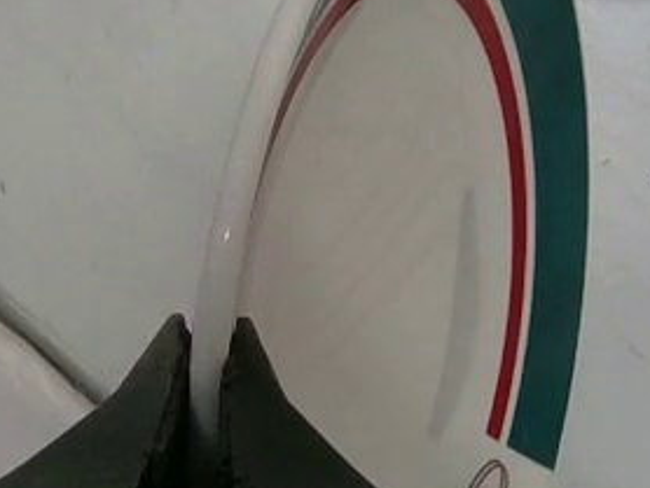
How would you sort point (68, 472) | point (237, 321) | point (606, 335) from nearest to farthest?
point (68, 472), point (237, 321), point (606, 335)

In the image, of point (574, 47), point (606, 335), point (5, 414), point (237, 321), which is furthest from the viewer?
point (5, 414)

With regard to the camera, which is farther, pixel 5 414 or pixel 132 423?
pixel 5 414

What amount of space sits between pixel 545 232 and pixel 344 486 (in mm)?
187

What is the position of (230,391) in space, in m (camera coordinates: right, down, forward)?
(-0.011, 0.018, 0.109)

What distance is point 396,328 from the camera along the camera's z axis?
0.743ft

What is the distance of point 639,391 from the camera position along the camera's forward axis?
363 millimetres

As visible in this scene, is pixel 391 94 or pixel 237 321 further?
pixel 391 94

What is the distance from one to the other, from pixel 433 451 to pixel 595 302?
0.143 meters

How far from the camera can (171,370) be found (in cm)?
11.7

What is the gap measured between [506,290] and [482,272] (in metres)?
0.012

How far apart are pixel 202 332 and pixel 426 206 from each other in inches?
4.26

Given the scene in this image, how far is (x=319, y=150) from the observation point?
0.197m

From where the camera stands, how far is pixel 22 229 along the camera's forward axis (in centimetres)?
38.2

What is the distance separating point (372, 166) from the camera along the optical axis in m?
0.210

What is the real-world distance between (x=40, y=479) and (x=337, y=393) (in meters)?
0.138

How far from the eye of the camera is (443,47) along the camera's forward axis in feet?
0.694

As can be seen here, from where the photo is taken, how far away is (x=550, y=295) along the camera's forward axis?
0.869ft

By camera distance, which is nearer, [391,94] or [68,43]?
[391,94]

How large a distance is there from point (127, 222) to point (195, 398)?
275 millimetres

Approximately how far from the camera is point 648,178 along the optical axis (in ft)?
1.153

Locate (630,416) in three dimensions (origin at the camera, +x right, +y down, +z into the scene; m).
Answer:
(0.118, 0.067, 0.365)

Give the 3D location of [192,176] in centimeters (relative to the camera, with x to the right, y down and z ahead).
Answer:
(-5.4, -2.8, 37.0)
